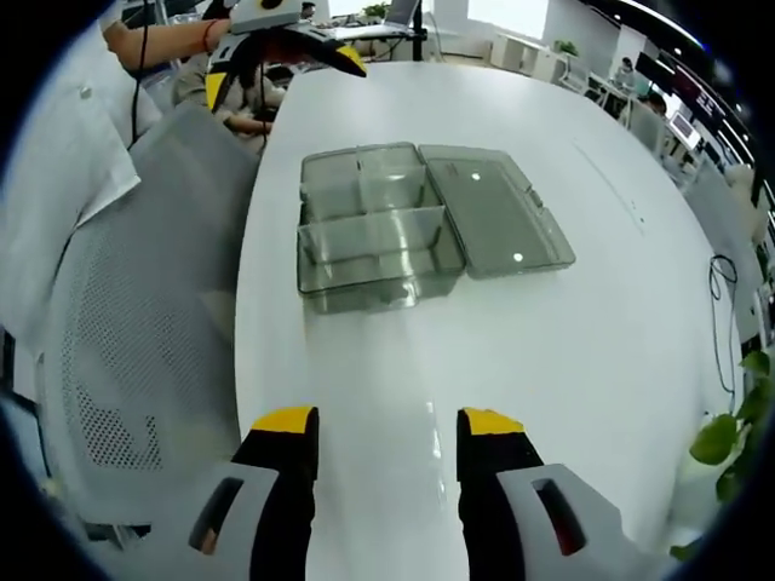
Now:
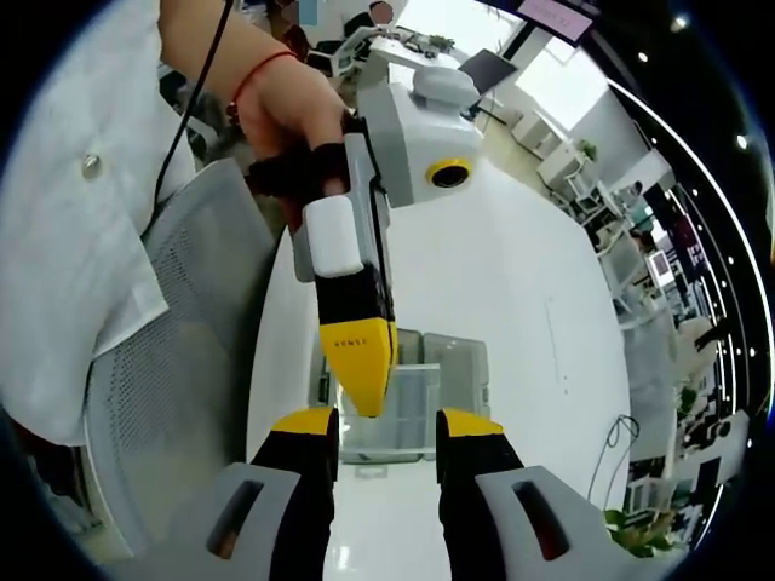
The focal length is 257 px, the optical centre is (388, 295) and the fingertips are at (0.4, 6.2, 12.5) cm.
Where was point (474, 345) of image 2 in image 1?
[492, 155]
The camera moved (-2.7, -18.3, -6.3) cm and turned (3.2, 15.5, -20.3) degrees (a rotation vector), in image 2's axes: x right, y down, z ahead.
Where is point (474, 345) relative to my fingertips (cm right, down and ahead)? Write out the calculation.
In image 1: (492, 155)
Lens distortion: too large to triangulate
Estimated depth ≈ 35.8 cm
Right of the camera ≈ 12.6 cm
Down from the camera ≈ 7.3 cm
Offset = (right, down, depth) − fingertips = (12.6, 7.3, 35.8) − (0.4, 6.2, 12.5) = (12.2, 1.1, 23.3) cm
If I closed now, would that point be between the fingertips? no
